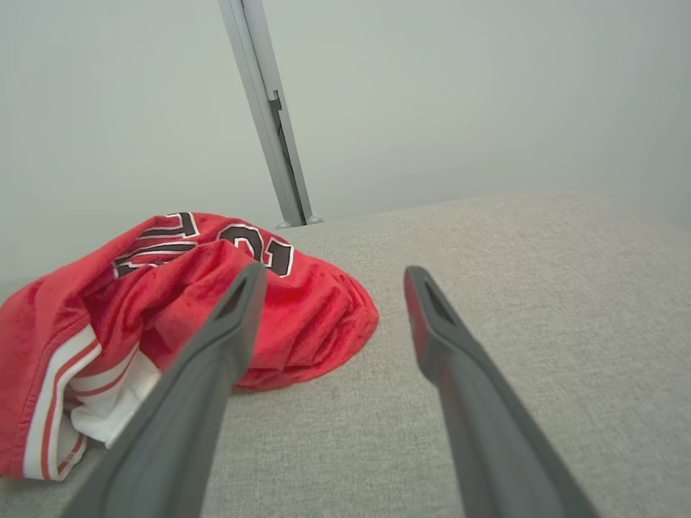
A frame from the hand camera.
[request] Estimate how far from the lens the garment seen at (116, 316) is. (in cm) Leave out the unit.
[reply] 19.9
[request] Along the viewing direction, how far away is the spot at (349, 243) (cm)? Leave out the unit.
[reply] 38.5
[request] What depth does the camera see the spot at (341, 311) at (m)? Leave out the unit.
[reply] 0.244
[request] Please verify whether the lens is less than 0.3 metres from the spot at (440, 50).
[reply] No.
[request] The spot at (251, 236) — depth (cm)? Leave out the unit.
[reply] 27.8
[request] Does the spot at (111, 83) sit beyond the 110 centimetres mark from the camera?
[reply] No.
